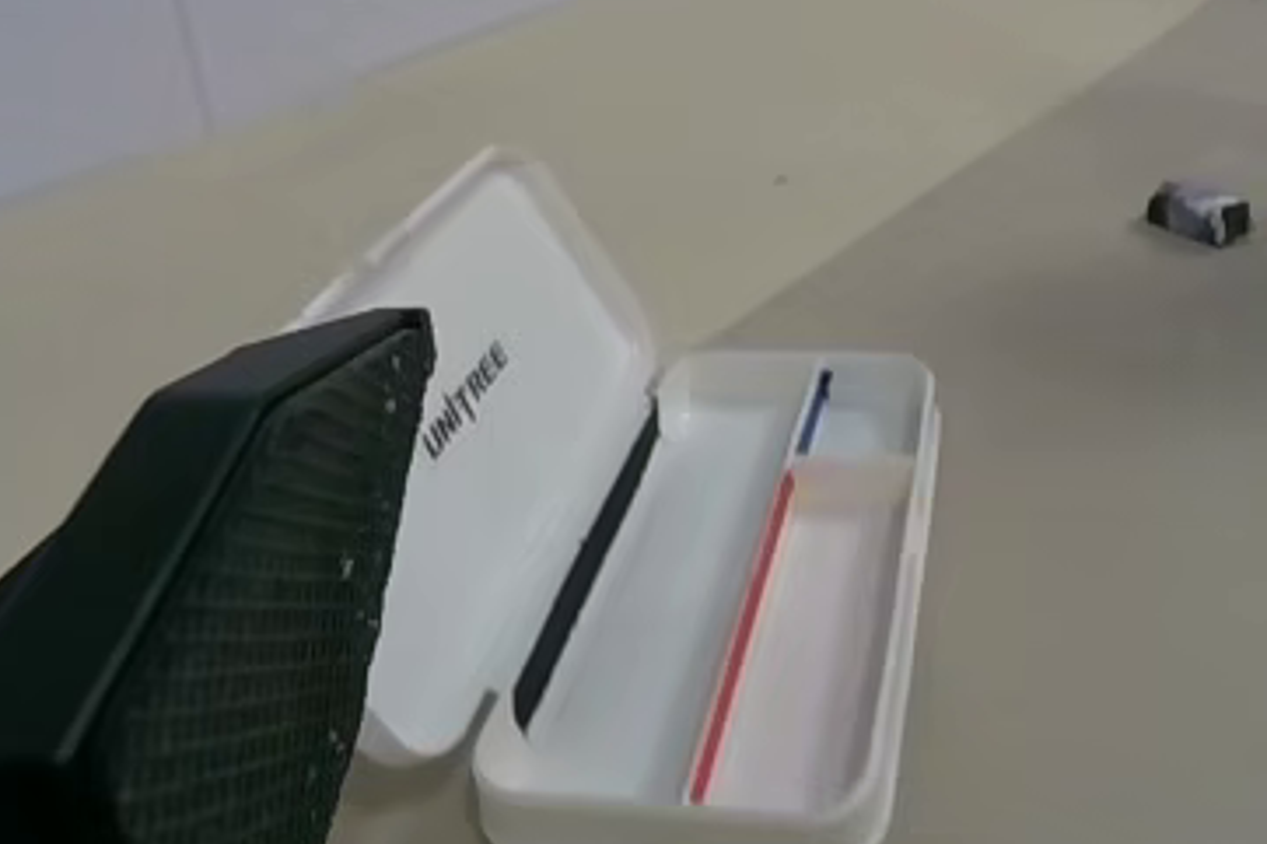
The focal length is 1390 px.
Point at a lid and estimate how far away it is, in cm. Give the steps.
Pixel: (509, 534)
Opposite edges: (453, 181), (523, 656)
Span in the image = √((523 - 453)² + (656 - 181)²) = 480 px
Actual span ≈ 11.9 cm
Distance from the camera = focal length × actual span / span in the image = 1390 × 11.9 / 480 = 34.5 cm
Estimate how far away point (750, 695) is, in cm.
30.6
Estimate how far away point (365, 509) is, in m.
0.090
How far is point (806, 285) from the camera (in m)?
0.520
